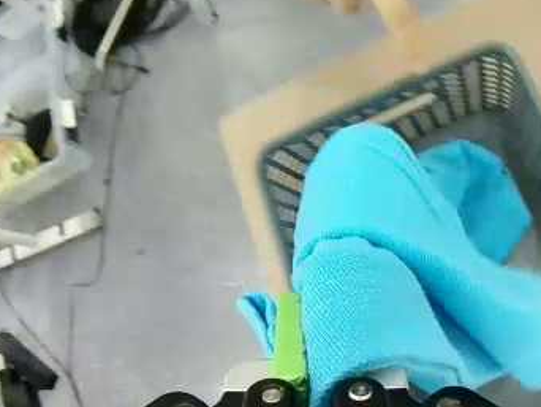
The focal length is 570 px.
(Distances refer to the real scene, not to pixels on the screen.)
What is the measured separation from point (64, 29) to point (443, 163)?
1.79 meters

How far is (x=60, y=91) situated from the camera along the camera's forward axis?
178.4 cm

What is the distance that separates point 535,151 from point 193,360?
1.29 m

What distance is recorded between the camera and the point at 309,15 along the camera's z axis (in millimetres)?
1564

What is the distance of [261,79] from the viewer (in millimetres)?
1597

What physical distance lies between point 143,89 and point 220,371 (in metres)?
0.90

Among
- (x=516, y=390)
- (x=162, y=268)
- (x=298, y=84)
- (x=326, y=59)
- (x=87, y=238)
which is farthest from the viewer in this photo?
(x=87, y=238)

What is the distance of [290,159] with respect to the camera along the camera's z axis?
47.0 centimetres

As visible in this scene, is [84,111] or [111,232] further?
[84,111]

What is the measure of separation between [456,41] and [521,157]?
13.3cm

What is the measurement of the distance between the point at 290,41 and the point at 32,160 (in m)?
1.01

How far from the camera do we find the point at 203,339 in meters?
1.56

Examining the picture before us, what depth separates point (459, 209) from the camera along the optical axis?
1.519 ft

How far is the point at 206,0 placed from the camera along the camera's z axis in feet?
5.67

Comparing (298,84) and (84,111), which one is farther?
(84,111)

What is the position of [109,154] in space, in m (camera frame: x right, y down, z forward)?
(-0.516, -0.151, 1.792)

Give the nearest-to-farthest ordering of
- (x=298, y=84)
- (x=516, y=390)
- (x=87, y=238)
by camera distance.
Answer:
(x=516, y=390) < (x=298, y=84) < (x=87, y=238)

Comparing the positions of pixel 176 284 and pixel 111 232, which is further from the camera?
pixel 111 232

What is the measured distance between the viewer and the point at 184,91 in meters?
1.71

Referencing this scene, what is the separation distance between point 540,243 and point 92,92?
1.69 m

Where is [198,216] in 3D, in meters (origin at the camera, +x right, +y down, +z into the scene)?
(-0.203, 0.037, 1.618)

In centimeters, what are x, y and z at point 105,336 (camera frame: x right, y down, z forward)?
(-50.9, 41.6, 169.7)

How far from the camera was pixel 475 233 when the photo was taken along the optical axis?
1.515 feet
